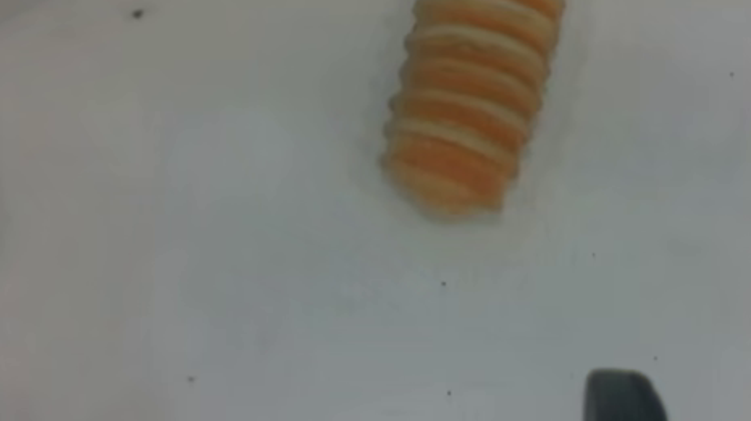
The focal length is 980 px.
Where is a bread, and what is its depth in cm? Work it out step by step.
Position in the image: (488, 12)
Edges: (408, 40), (547, 76)
Size in the image = sqrt((547 - 408)**2 + (76 - 40)**2) = 144 px
Real size ~ 6.1 cm
Distance = focal length * real size / size in the image = 980 * 6.1 / 144 = 41.5 cm
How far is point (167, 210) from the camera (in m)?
0.425
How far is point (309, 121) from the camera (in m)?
0.439
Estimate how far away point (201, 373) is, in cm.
40.3
